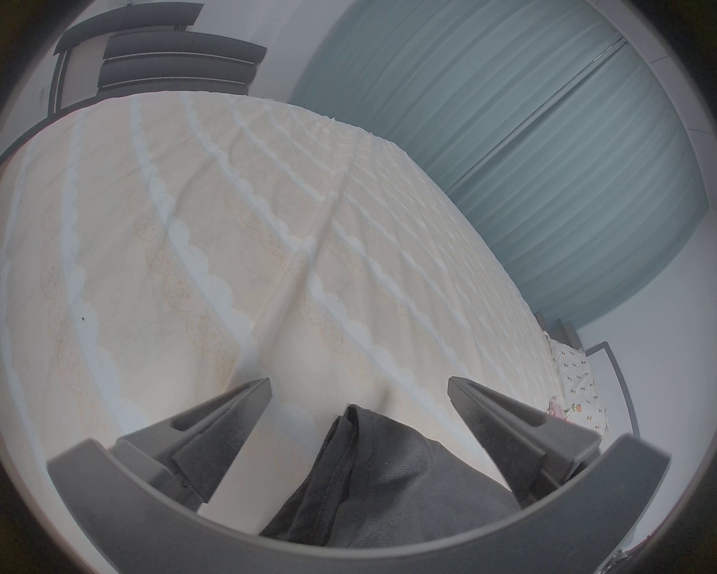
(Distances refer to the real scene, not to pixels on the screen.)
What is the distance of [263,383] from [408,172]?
30.70 inches

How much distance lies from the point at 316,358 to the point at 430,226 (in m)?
0.395

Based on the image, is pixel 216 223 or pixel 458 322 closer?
pixel 216 223

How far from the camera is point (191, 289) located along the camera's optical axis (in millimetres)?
93

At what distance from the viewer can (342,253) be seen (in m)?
0.185

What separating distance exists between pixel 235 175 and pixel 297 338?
17.2cm

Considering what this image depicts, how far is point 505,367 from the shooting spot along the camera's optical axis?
29.6cm

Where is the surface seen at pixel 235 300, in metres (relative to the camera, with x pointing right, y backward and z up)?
(-0.074, -0.107, -0.008)

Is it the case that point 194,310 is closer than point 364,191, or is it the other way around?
point 194,310

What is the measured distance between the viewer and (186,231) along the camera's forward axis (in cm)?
10.6

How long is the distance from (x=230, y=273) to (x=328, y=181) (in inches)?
7.84

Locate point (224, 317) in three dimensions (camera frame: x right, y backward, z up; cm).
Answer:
(-7.7, -9.8, -1.8)

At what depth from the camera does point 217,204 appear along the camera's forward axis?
0.432 ft

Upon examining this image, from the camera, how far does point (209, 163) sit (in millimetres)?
144

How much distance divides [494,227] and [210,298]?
1572mm

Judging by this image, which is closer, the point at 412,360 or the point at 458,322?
the point at 412,360

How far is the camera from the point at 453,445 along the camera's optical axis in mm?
141

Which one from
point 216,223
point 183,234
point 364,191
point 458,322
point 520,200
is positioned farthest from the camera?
point 520,200

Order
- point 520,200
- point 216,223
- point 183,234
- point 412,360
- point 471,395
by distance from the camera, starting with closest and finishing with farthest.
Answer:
point 471,395, point 183,234, point 216,223, point 412,360, point 520,200

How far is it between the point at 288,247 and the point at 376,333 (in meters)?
0.102

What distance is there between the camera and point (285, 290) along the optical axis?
12.9 centimetres

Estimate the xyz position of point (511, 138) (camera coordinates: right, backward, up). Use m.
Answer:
(0.989, -0.833, 0.953)

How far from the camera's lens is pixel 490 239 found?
48.15 inches
